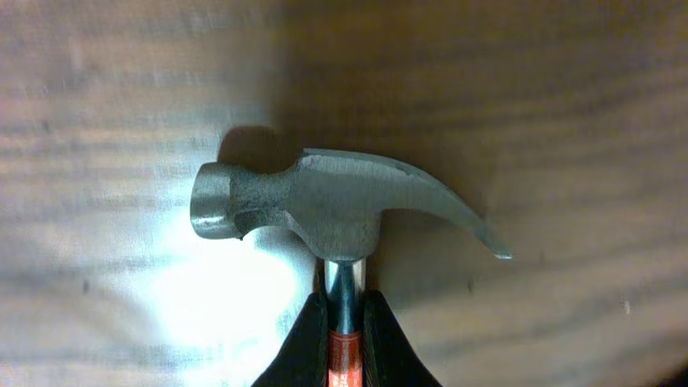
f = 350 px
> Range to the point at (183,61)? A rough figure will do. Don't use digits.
Seven centimetres
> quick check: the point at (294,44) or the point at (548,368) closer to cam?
The point at (294,44)
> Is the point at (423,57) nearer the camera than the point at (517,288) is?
Yes
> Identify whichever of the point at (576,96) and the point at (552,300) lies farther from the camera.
The point at (552,300)
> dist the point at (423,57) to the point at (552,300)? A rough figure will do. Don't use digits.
Eight centimetres
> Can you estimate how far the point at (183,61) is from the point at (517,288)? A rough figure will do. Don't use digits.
Ten centimetres
